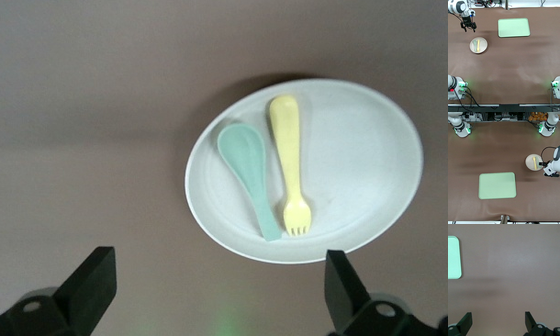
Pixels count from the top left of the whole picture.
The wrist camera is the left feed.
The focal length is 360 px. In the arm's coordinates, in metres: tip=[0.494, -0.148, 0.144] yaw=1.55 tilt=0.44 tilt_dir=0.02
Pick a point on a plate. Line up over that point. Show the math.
Plate: pixel (360, 160)
Spot straight below the gripper: (225, 130)
Offset right in the picture: about 0.117 m
Offset up in the picture: about -0.045 m
Picture right, in the arm's axes = (cos(yaw), sin(yaw)) = (cos(1.55), sin(1.55)) = (0.021, 1.000)
Picture up, in the arm's axes = (-sin(yaw), cos(yaw)) = (-1.000, 0.021)
Move = offset right * picture right + offset up * picture up = 0.117 * (0.021, 1.000) + (-0.045) * (-1.000, 0.021) = (0.047, 0.116) m
Target = tip + move = (0.494, -0.148) + (0.047, 0.116) = (0.541, -0.032) m
Length of the move = sqrt(0.047^2 + 0.116^2) = 0.125 m
Lined up already (within 0.02 m)? 0.125 >= 0.02, so no
